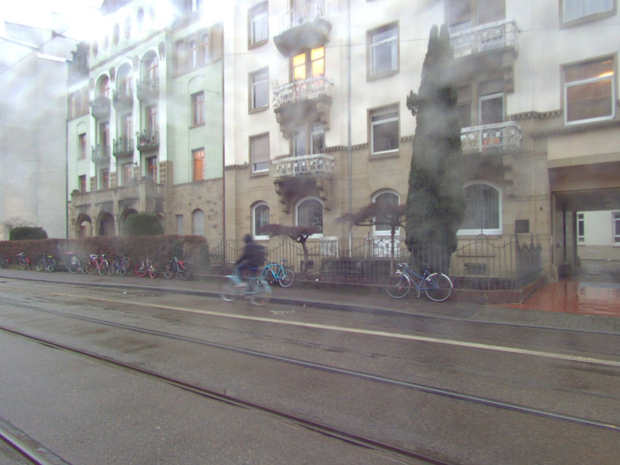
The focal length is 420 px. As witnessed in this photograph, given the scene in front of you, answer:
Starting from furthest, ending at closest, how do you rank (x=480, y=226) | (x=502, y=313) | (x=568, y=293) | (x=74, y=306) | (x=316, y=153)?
1. (x=316, y=153)
2. (x=480, y=226)
3. (x=568, y=293)
4. (x=74, y=306)
5. (x=502, y=313)

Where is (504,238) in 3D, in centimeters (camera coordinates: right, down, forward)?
(695, 21, 1522)

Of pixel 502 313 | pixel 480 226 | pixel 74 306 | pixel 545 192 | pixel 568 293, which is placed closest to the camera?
pixel 502 313

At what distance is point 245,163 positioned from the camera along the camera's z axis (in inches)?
921

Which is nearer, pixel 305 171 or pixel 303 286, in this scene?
pixel 303 286

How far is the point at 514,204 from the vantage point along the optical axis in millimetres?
15109

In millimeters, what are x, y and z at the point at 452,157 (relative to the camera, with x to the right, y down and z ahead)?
(3827, -1966, 11447)

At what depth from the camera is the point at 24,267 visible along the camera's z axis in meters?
25.4

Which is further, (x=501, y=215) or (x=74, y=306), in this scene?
(x=501, y=215)

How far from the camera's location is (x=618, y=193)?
658 inches

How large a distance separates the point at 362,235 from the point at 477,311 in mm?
9702

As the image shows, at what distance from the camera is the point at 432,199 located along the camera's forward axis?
11482 mm

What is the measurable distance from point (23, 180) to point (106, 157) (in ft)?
66.2

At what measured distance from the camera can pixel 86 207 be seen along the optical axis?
29531 mm

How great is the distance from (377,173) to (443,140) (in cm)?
719

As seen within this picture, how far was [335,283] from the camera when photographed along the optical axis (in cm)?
1263

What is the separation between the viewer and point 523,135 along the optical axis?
49.2ft

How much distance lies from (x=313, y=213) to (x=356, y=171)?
5.55 meters

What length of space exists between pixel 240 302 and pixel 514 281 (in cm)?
824

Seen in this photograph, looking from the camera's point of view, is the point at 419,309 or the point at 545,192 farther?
the point at 545,192

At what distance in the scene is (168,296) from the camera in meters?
12.7

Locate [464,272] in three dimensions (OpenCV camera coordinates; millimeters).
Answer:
(5808, 1470, 15940)

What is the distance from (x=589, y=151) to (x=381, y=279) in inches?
309
